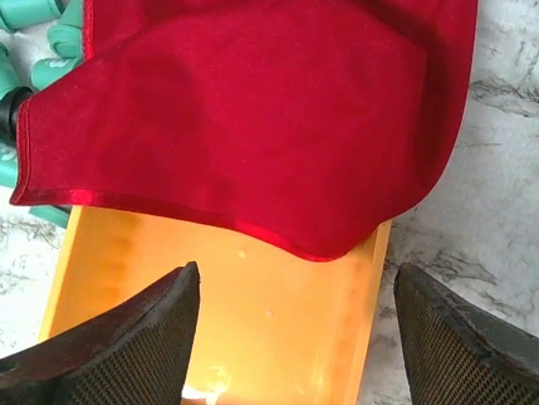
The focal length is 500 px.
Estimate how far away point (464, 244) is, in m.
0.305
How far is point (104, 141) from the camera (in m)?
0.272
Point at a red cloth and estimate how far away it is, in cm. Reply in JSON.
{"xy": [266, 91], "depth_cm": 26.5}
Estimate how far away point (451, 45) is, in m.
0.295
